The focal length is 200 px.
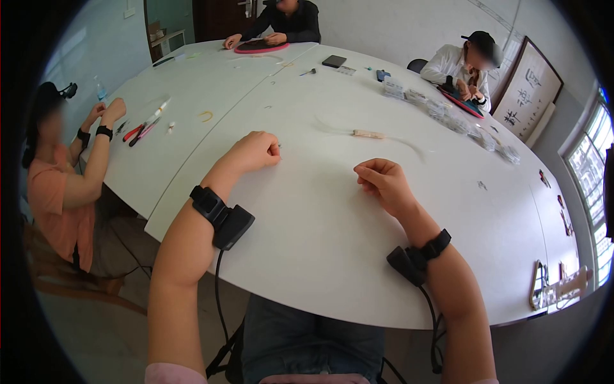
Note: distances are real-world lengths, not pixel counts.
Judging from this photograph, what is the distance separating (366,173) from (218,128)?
357 mm

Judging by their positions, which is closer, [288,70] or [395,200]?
[395,200]

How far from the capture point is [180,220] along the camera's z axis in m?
0.23

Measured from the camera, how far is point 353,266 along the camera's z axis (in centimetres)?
29.2

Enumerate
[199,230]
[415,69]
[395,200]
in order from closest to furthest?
1. [199,230]
2. [395,200]
3. [415,69]

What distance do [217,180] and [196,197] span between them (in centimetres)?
4.0

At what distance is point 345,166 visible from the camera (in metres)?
0.38

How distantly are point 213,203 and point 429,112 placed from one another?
72.6 centimetres

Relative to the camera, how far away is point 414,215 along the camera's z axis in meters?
0.28

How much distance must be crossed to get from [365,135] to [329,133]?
85mm

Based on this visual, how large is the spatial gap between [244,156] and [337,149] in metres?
0.20

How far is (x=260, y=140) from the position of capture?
0.994 ft

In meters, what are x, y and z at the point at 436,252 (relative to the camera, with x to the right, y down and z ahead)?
(0.174, 0.087, 0.247)

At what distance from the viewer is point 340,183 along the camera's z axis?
359mm

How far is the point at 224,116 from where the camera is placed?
1.444ft

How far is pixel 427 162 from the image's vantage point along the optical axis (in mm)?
436

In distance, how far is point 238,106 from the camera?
1.531ft

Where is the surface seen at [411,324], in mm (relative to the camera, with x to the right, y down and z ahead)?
(159, 226, 259)

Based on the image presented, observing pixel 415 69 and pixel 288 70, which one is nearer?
pixel 288 70

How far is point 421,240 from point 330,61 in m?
0.81

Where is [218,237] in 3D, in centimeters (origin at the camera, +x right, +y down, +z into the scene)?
(-14.7, 6.2, 25.1)

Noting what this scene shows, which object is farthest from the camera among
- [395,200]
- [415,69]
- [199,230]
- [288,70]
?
[415,69]
